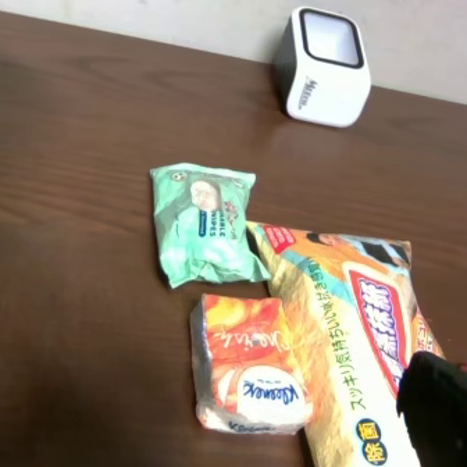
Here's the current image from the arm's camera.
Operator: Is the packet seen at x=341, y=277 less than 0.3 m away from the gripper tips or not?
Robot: yep
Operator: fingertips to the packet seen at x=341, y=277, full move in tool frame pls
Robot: 0.093 m right / 0.075 m down / 0.150 m forward
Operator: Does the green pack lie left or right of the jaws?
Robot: right
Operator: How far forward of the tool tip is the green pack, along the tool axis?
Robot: 0.221 m
